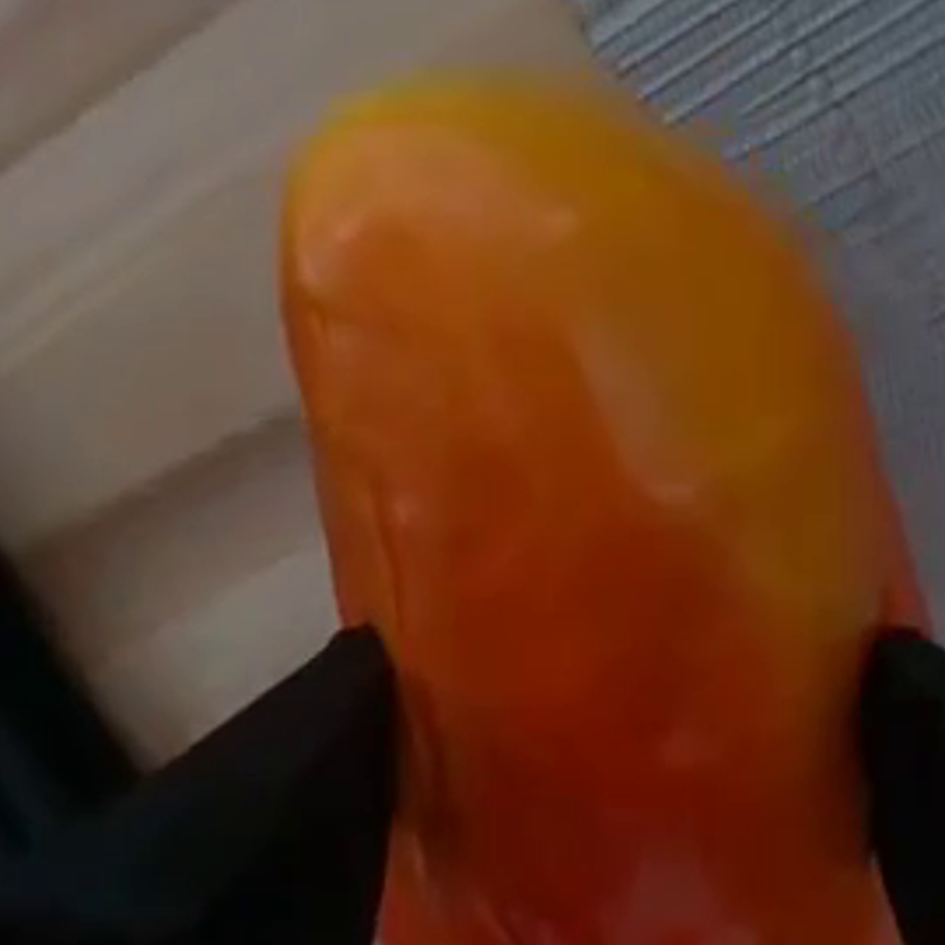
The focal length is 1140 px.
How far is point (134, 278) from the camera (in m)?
0.168
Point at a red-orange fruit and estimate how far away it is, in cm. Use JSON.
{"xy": [614, 558], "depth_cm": 9.4}
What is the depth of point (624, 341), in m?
0.091
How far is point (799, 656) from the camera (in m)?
0.097
